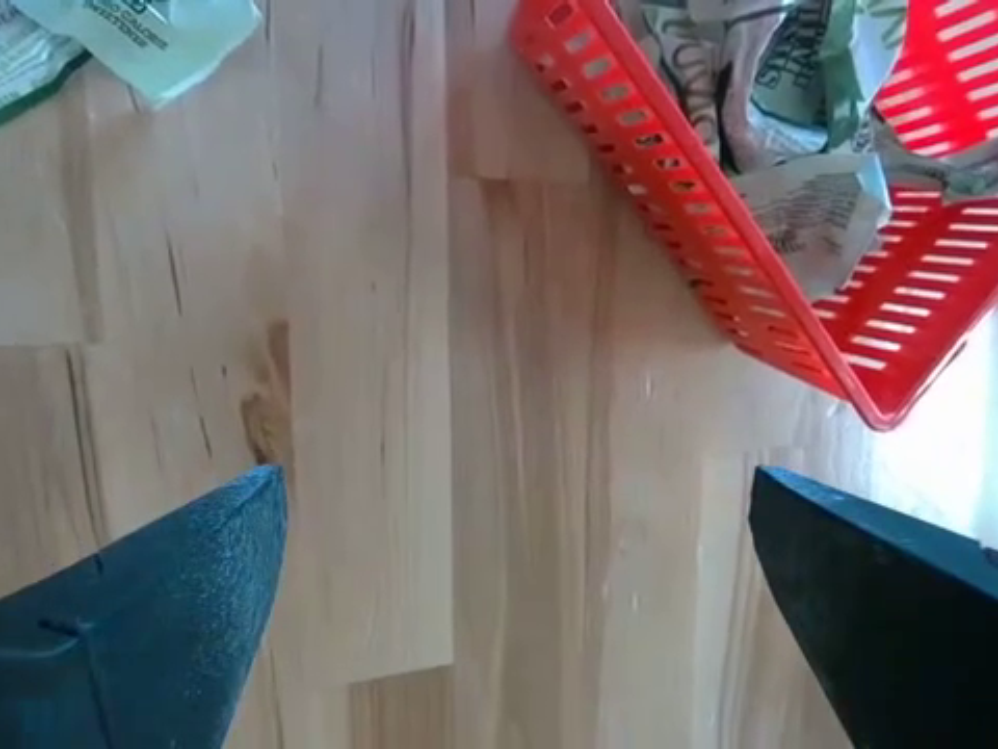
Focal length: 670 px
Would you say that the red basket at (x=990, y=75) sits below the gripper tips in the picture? No.
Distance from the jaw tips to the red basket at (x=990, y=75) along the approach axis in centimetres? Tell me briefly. Roughly 11.5 centimetres ahead of the tips.
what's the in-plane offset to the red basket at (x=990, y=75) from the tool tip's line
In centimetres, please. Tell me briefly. Roughly 14.1 centimetres right and 7.0 centimetres up.
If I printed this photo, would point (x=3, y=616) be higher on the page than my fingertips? No.
